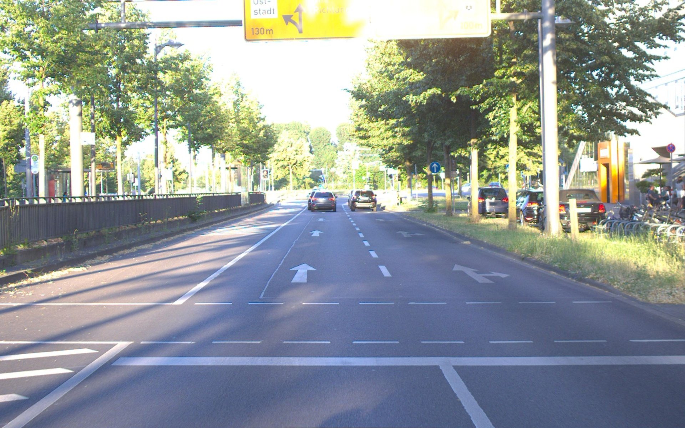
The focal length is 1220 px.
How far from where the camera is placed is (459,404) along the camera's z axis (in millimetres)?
8584

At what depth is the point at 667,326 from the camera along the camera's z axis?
1320 cm

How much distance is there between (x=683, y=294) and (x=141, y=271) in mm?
9977

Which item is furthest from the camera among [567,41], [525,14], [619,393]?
[525,14]

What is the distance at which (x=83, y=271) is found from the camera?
21782 millimetres

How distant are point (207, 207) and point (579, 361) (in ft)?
129

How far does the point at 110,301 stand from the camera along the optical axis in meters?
16.1

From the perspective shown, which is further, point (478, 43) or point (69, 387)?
point (478, 43)

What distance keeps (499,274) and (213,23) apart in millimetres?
13337

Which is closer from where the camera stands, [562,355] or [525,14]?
[562,355]

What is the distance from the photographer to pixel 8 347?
11.6m

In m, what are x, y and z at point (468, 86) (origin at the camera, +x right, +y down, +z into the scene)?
(4.02, -3.84, 38.37)

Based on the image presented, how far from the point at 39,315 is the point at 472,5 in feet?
64.2

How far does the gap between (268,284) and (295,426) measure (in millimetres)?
11195

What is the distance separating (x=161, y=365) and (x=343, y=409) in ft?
8.25

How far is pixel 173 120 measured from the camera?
46998 millimetres

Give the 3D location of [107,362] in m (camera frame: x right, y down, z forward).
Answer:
(-2.01, 1.31, 10.58)

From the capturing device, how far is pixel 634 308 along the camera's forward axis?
49.2 ft

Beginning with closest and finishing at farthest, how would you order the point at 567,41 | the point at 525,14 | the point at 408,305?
the point at 408,305 → the point at 567,41 → the point at 525,14

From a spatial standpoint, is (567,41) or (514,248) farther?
(567,41)

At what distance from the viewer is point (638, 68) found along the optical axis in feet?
118

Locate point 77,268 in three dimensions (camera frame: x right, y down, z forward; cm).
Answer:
(-485, 107, 2261)

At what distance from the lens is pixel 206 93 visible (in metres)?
47.0
